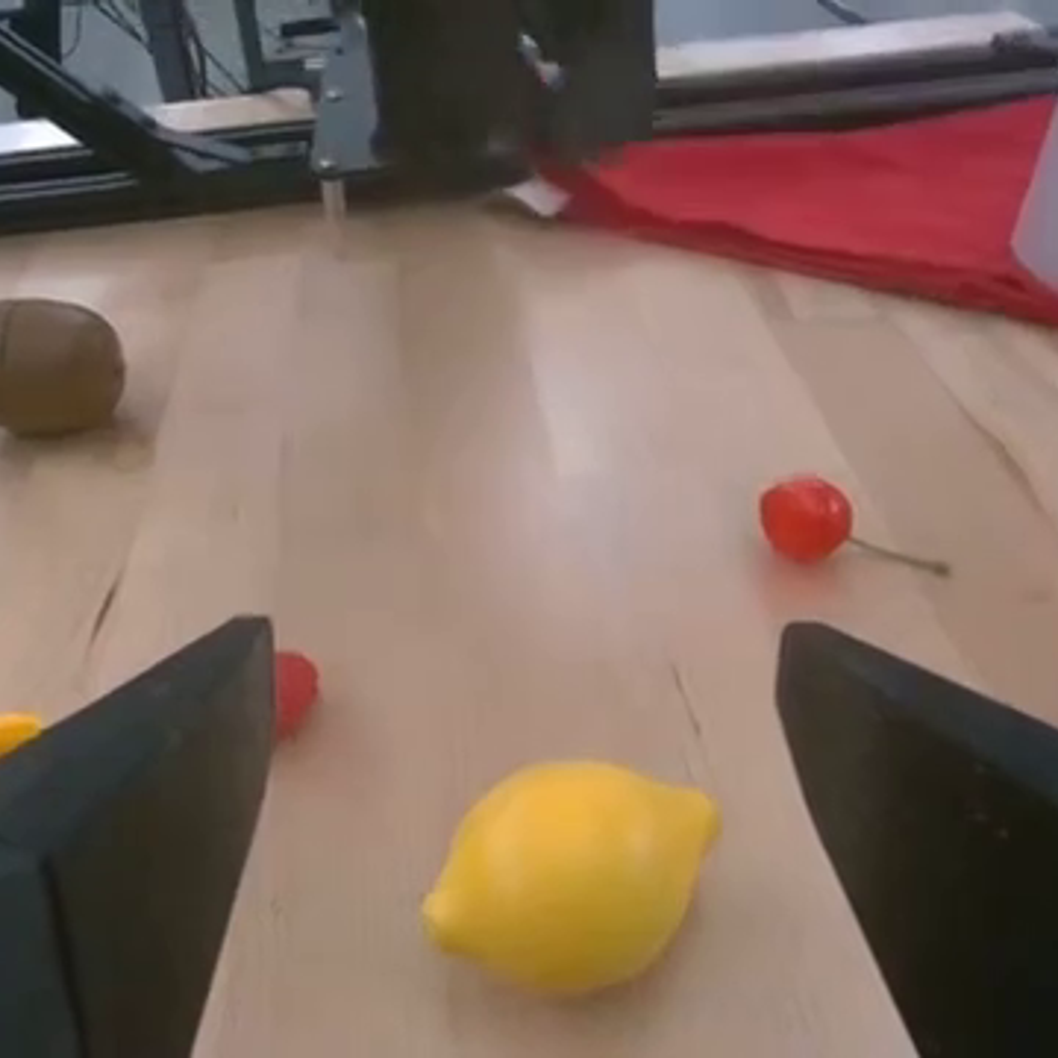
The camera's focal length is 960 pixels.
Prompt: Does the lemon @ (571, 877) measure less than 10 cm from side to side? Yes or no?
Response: yes

